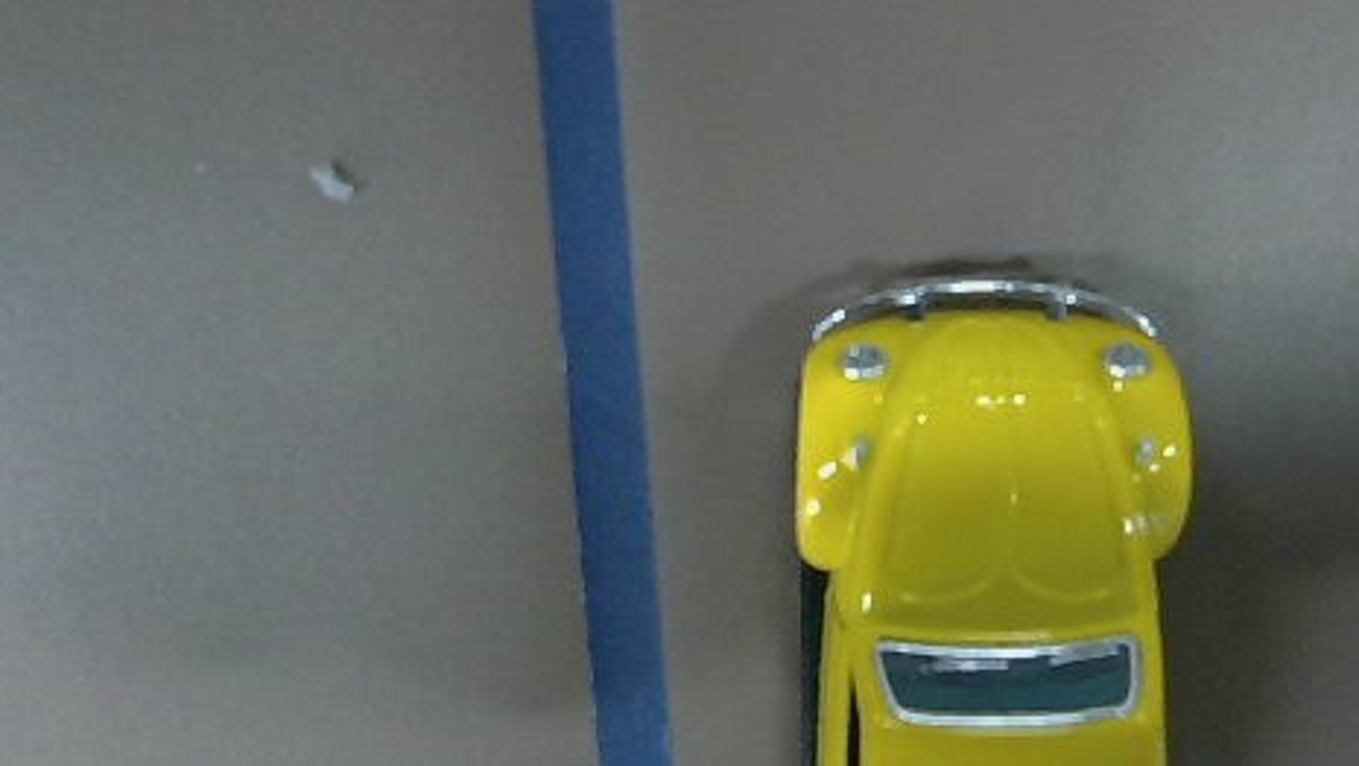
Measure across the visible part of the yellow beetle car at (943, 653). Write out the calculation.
Actual size ≈ 4.2 cm
Endpoints: (811, 653), (1158, 653)
Apparent size = 1158 − 811 = 347 px
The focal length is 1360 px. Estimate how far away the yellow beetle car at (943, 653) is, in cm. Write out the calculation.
Depth = focal length × actual size ÷ apparent size = 1360 × 4.2 ÷ 347 = 16.5 cm
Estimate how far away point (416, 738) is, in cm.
18.5
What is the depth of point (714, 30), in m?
0.170
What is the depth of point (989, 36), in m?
0.172
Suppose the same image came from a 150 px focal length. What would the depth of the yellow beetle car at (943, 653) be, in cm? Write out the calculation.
Depth = focal length × actual size ÷ apparent size = 150 × 4.2 ÷ 347 = 1.8 cm
